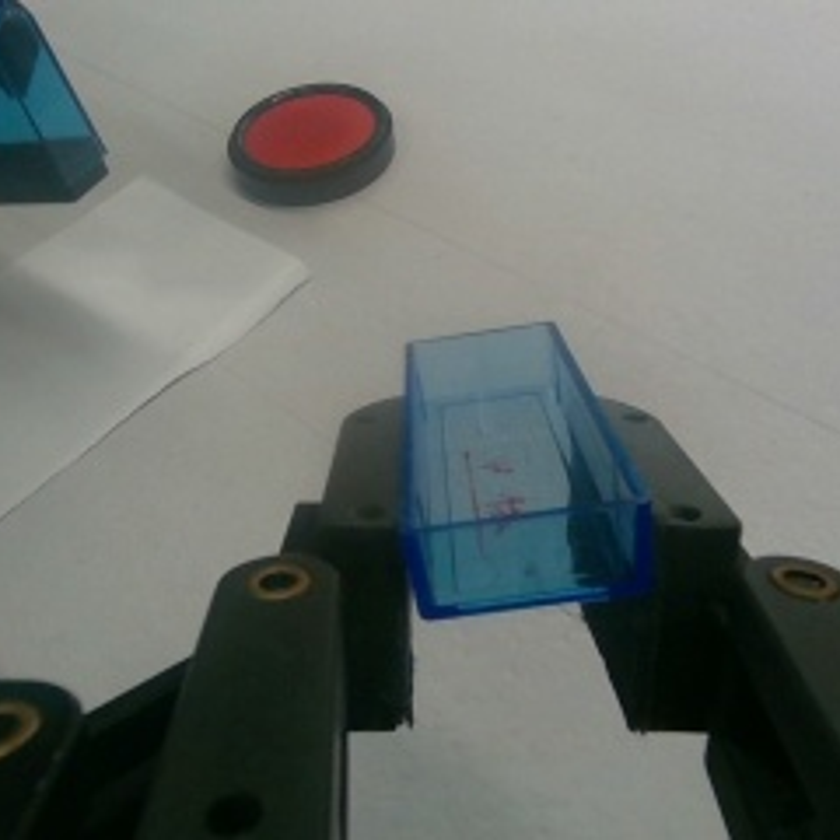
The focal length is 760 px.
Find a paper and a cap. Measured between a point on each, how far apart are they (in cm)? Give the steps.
Paper: pixel (61, 341), depth ≈ 27.2 cm
Cap: pixel (519, 474), depth ≈ 8.8 cm
Offset in the image plane ≈ 14.5 cm
Depth offset = 27.2 - 8.8 = 18.4 cm
Total distance = sqrt(offset in the image plane^2 + depth offset^2) = sqrt(14.5^2 + 18.4^2) = 23.4 cm
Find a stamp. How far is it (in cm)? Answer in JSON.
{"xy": [5, 106], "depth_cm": 20.8}
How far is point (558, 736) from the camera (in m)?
0.176
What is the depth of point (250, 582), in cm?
7.1
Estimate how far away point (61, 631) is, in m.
0.205
